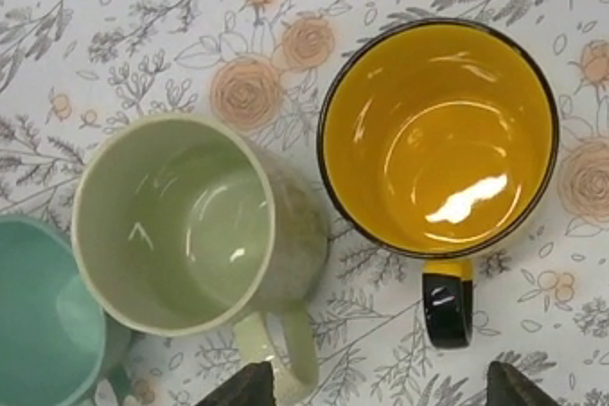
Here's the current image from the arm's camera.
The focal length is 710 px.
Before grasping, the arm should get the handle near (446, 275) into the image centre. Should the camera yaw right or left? Right
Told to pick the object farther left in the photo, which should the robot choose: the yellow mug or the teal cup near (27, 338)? The teal cup
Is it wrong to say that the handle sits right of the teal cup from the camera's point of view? No
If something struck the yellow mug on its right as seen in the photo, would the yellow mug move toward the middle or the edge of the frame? The middle
